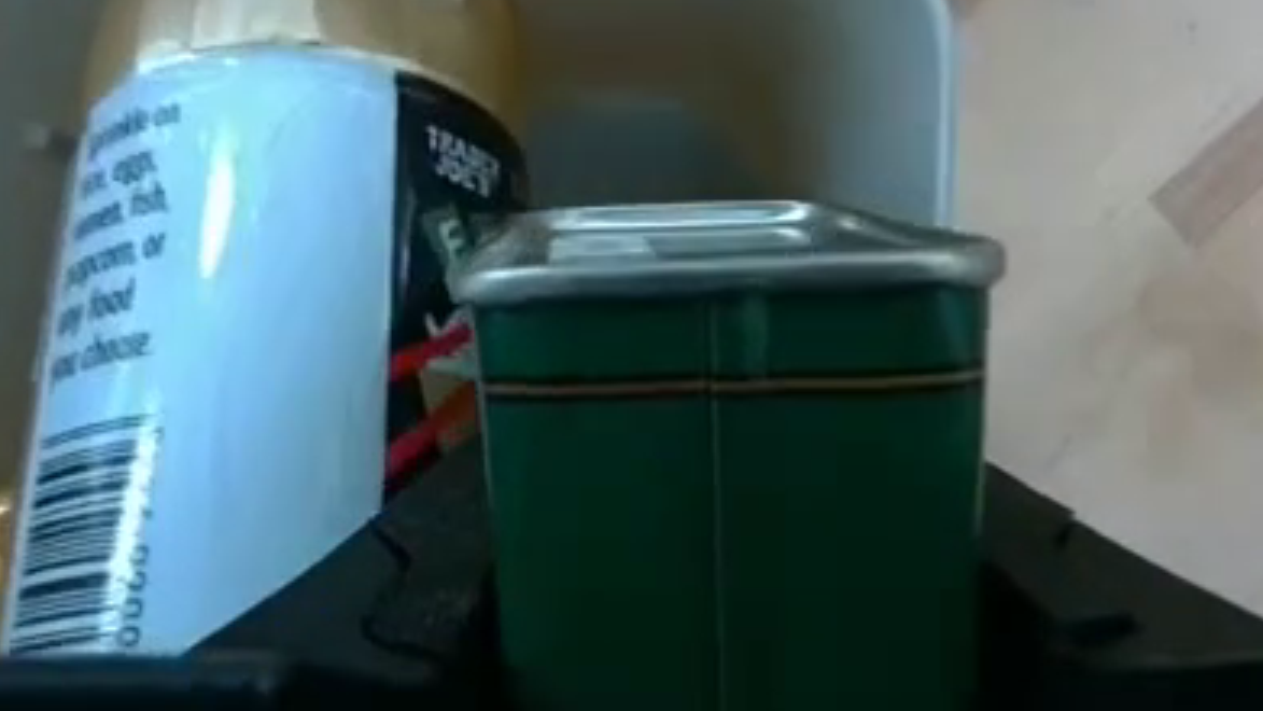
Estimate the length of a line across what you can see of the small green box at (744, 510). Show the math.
Physical size ≈ 2.9 cm
Edges: (495, 510), (977, 510)
Apparent size = 977 - 495 = 482 px
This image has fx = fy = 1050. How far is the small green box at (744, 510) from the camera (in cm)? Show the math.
Depth = focal length · physical size / apparent size = 1050 · 2.9 / 482 = 6.3 cm
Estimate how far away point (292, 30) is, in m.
0.114
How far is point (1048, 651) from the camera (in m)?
0.059
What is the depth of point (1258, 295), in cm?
18.0
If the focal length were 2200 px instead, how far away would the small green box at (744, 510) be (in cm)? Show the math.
Depth = focal length · physical size / apparent size = 2200 · 2.9 / 482 = 13.2 cm
